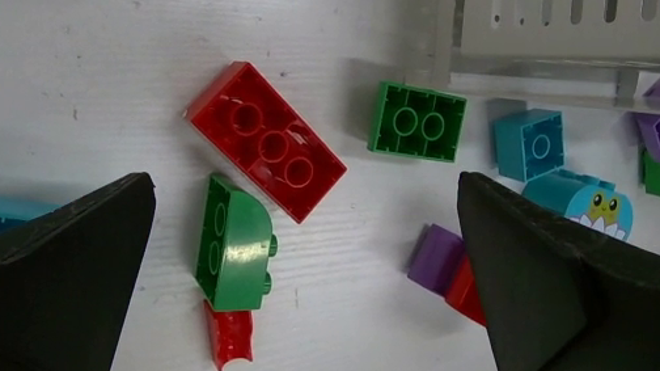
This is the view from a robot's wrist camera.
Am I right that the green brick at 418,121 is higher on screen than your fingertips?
Yes.
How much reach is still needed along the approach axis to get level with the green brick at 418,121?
7.1 cm.
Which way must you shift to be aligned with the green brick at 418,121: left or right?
Right.
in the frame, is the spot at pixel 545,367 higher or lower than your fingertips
Lower.
